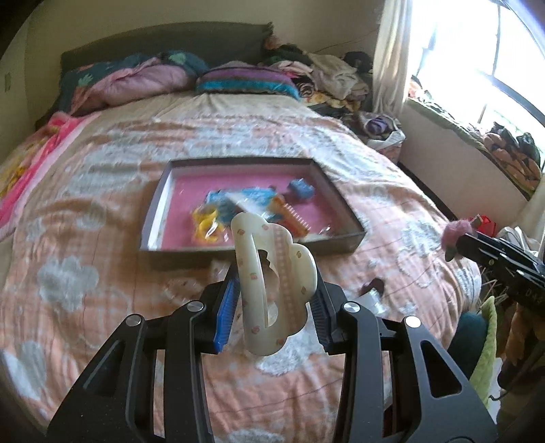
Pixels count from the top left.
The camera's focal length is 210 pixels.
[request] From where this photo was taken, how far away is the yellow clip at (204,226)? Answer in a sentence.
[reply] From the lens, the yellow clip at (204,226) is about 28.1 cm away.
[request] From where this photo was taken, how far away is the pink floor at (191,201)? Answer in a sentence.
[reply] From the lens, the pink floor at (191,201) is about 33.8 cm away.
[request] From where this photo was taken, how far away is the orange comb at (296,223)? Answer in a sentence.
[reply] From the lens, the orange comb at (296,223) is about 31.0 cm away.
